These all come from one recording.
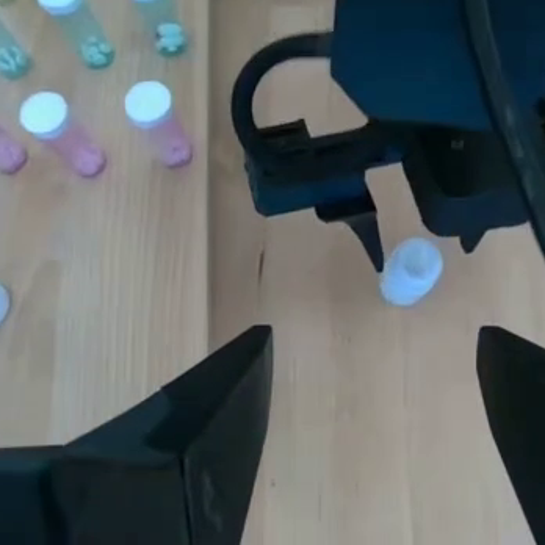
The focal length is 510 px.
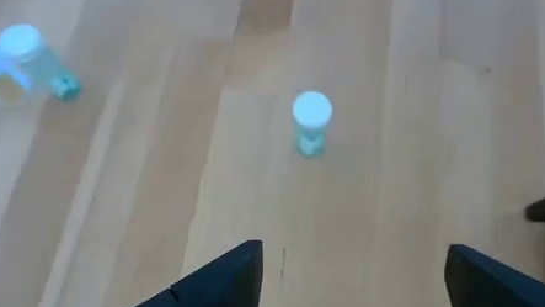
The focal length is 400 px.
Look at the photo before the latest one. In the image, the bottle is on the right.
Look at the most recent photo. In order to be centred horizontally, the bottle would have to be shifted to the right.
